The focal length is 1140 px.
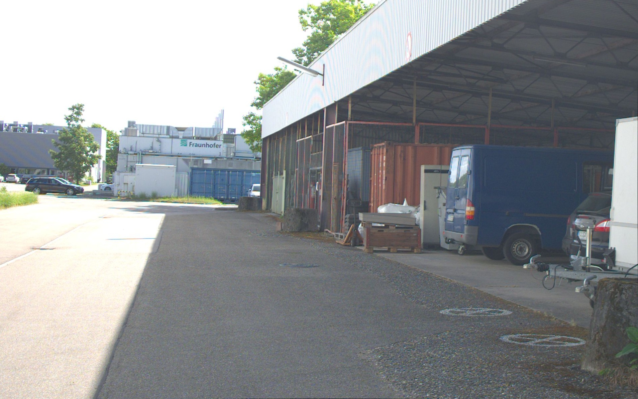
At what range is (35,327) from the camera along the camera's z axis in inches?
462

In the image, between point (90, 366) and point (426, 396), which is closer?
point (426, 396)

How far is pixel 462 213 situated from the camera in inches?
894

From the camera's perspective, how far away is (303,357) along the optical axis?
10099 millimetres

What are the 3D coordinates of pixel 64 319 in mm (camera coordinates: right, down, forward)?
(-2767, 1353, 12477)

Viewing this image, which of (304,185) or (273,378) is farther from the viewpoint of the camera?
(304,185)

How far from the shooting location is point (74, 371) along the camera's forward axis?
29.9ft

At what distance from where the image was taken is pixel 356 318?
12958 millimetres

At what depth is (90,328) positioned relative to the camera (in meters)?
11.6

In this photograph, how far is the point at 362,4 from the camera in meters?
70.0

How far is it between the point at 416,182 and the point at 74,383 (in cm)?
2111

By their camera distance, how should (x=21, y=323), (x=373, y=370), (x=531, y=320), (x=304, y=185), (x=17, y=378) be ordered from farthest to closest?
(x=304, y=185), (x=531, y=320), (x=21, y=323), (x=373, y=370), (x=17, y=378)

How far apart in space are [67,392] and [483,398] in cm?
299

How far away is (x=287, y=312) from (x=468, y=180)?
9.84 metres

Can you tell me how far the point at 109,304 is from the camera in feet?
45.7

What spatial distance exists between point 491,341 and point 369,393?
297 centimetres

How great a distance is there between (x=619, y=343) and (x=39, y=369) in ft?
15.2

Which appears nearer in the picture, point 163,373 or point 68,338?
point 163,373

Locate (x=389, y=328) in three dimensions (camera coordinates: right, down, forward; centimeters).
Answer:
(77, 140, 1205)

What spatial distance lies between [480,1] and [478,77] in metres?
18.4

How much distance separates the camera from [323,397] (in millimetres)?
8183

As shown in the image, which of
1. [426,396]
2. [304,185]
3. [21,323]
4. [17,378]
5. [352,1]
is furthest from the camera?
[352,1]

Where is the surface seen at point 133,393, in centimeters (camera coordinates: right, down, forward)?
(-133, 142, 822)
